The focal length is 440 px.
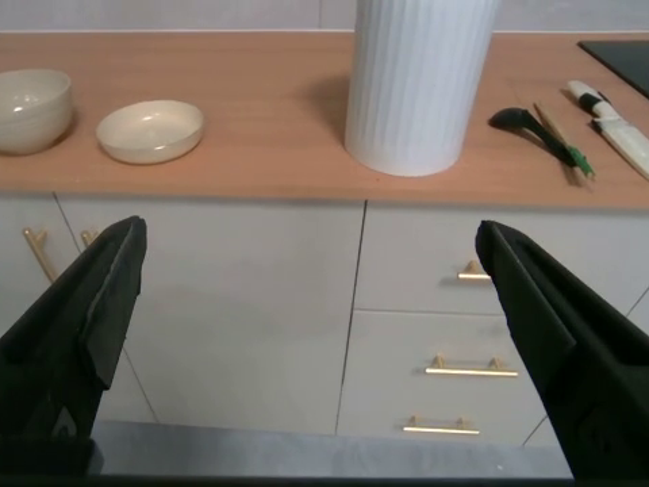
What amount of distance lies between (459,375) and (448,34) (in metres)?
0.536

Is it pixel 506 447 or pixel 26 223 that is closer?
pixel 26 223

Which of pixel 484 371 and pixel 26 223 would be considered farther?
pixel 484 371

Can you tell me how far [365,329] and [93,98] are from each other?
55.3 cm

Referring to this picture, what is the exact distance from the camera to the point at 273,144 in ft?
1.811

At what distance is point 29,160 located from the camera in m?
0.508

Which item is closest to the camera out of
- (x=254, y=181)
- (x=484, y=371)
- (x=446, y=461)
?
(x=254, y=181)

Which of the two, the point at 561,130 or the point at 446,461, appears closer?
the point at 561,130

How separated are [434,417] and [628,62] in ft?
2.403

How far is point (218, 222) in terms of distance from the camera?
0.540m

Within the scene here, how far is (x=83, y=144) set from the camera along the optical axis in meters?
0.539

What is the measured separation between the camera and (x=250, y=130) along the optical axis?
57.9 centimetres

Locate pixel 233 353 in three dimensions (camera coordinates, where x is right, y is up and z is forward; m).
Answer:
(-0.160, -0.193, 0.760)

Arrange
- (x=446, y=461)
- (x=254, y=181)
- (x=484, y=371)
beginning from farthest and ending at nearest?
(x=446, y=461) > (x=484, y=371) > (x=254, y=181)

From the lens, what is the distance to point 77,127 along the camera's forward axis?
1.877 feet

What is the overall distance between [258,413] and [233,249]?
1.634 feet

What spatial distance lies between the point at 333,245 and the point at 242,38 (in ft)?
1.796

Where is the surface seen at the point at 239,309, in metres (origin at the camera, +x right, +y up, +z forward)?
(-0.130, -0.101, 0.667)

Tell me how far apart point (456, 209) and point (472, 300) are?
0.600 feet

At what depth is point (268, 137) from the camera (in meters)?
0.564

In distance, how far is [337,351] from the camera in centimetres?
74.2

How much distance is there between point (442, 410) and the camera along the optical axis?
889 mm

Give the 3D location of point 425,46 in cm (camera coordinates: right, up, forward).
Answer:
(9.3, 18.2, 41.7)
